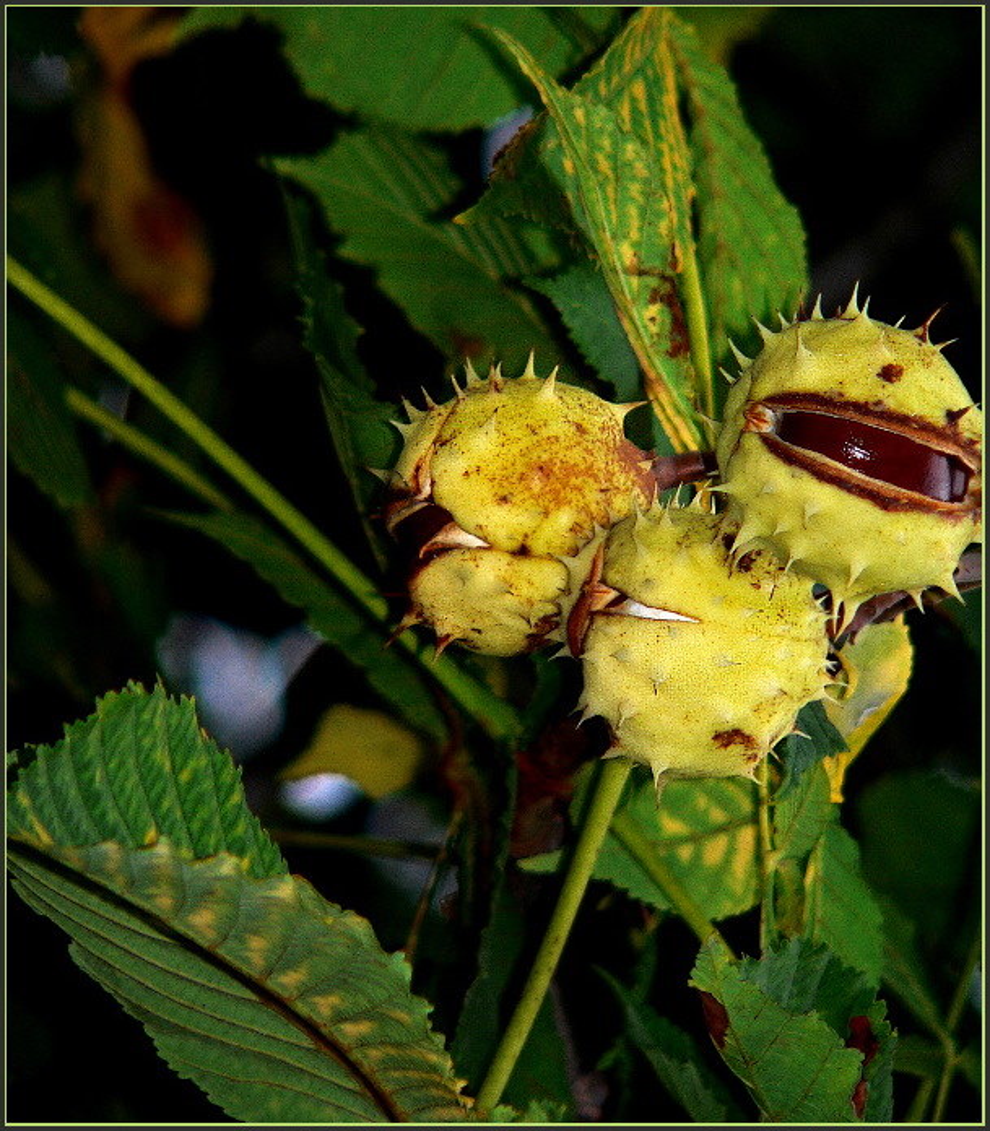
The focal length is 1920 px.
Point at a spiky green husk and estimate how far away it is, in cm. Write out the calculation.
Position in the image: (825, 507)
Edge pixels: (828, 319), (854, 611)
Span in the image = √((854 − 828)² + (611 − 319)²) = 293 px
Actual span ≈ 5.4 cm
Depth = focal length × actual span ÷ span in the image = 1920 × 5.4 ÷ 293 = 35.4 cm
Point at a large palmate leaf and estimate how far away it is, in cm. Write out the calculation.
Position in the image: (660, 202)
Edge pixels: (602, 59), (716, 407)
Span in the image = √((716 − 602)² + (407 − 59)²) = 366 px
Actual span ≈ 7.9 cm
Depth = focal length × actual span ÷ span in the image = 1920 × 7.9 ÷ 366 = 41.4 cm
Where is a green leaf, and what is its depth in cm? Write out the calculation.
Position in the image: (217, 927)
Edge pixels: (44, 748), (399, 1118)
Span in the image = √((399 − 44)² + (1118 − 748)²) = 513 px
Actual span ≈ 9.2 cm
Depth = focal length × actual span ÷ span in the image = 1920 × 9.2 ÷ 513 = 34.4 cm
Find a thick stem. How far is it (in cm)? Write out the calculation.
Position in the image: (270, 501)
Edge pixels: (7, 262), (514, 735)
Span in the image = √((514 − 7)² + (735 − 262)²) = 693 px
Actual span ≈ 16.2 cm
Depth = focal length × actual span ÷ span in the image = 1920 × 16.2 ÷ 693 = 44.9 cm
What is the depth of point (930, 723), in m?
0.58
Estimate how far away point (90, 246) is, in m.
0.66
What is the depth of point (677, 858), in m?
0.42
